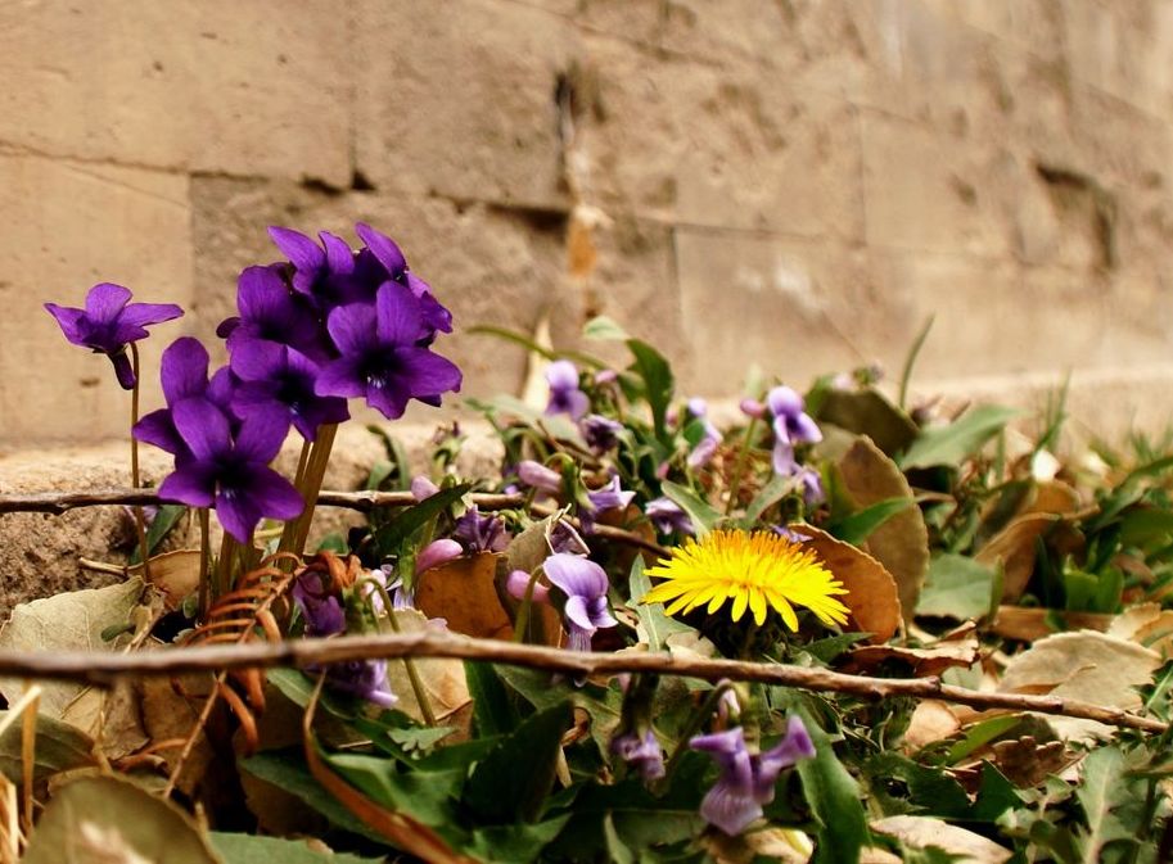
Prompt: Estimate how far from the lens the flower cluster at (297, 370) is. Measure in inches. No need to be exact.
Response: About 11 inches.

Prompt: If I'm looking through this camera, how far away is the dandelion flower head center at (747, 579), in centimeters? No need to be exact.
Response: About 30 centimeters.

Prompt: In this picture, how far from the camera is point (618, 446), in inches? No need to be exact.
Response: About 16 inches.

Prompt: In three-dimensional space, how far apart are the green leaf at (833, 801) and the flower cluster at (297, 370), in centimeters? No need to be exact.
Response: About 11 centimeters.

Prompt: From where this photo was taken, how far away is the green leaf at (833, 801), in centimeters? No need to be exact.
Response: About 27 centimeters.

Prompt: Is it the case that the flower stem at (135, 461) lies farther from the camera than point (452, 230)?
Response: No.

